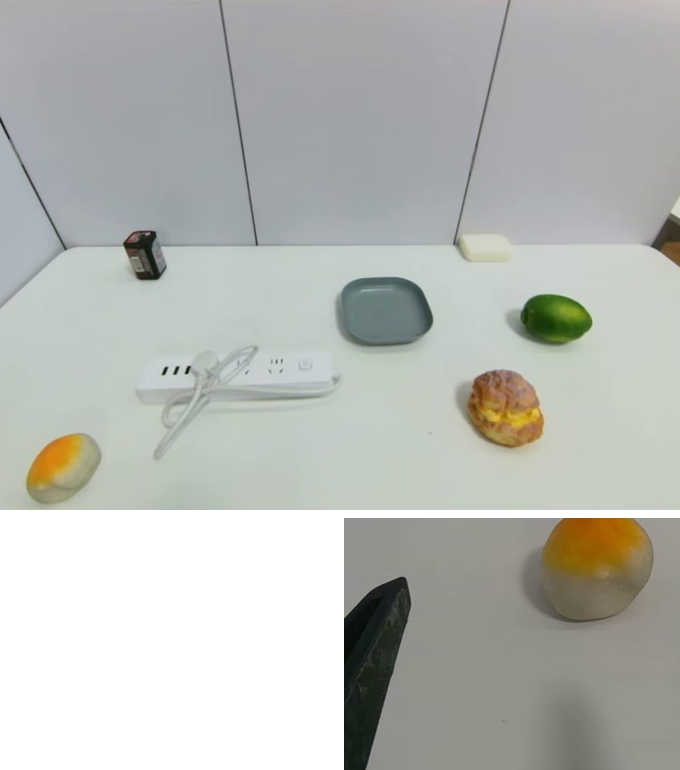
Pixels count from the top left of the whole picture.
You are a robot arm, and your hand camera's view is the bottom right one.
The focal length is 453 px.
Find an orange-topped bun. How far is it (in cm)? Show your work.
Position in the image: (596, 560)
Endpoints: (551, 532), (636, 596)
Span in the image = √((636 − 551)² + (596 − 532)²) = 106 px
True span ≈ 5.4 cm
Distance from the camera = focal length × true span ÷ span in the image = 453 × 5.4 ÷ 106 = 23.1 cm
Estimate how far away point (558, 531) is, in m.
0.23
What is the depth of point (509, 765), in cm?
18.1
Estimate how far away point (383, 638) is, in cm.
10.2
